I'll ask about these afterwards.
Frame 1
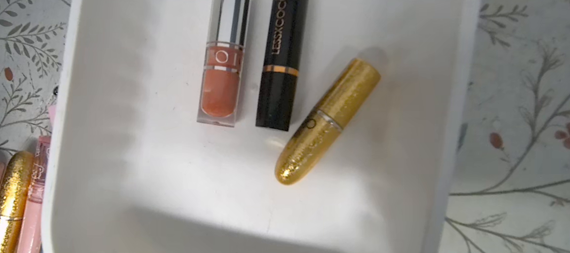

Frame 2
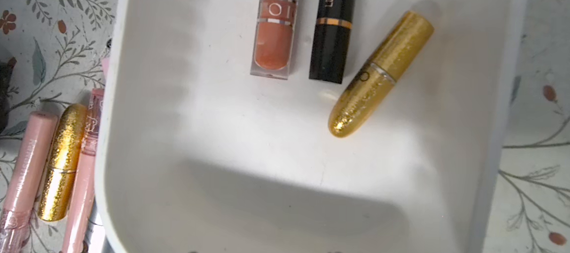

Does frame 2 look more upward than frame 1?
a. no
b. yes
a.
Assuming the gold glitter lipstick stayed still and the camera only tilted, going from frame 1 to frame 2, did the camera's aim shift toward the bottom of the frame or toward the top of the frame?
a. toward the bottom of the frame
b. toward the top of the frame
a.
